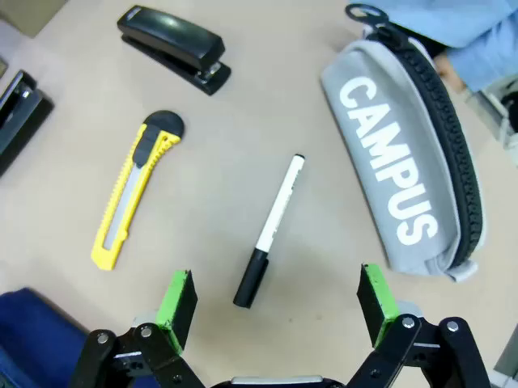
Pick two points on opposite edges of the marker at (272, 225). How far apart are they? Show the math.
Real size: about 13.8 cm
Edges: (240, 306), (301, 155)
Size in pixels = sqrt((301 - 240)^2 + (306 - 155)^2) = 163 px
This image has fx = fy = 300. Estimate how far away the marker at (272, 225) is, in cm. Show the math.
Distance = focal length * real size / size in pixels = 300 * 13.8 / 163 = 25.4 cm
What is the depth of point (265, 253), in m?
0.24
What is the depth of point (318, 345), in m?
0.24
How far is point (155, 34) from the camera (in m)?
0.21
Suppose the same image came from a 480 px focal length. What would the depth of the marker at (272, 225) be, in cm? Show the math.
Distance = focal length * real size / size in pixels = 480 * 13.8 / 163 = 40.6 cm
